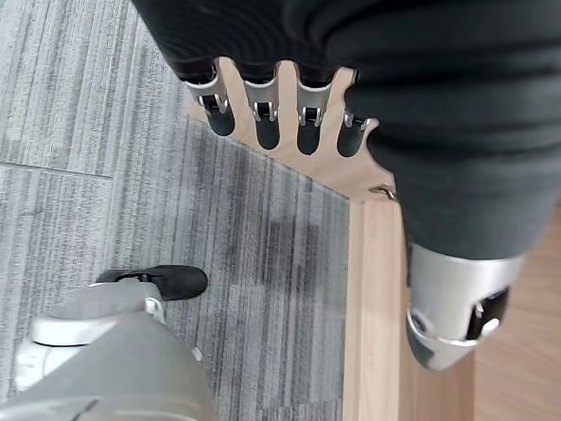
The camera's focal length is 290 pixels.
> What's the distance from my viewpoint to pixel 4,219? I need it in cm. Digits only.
48.7
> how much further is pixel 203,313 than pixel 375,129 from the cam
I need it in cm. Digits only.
50.1
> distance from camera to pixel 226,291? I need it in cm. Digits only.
59.4
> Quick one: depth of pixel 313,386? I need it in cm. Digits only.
63.9
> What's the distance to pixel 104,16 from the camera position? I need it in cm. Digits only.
58.0
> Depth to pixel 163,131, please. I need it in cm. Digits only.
58.7
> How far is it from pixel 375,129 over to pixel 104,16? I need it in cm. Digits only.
71.0
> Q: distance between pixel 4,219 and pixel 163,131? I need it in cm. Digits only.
29.4
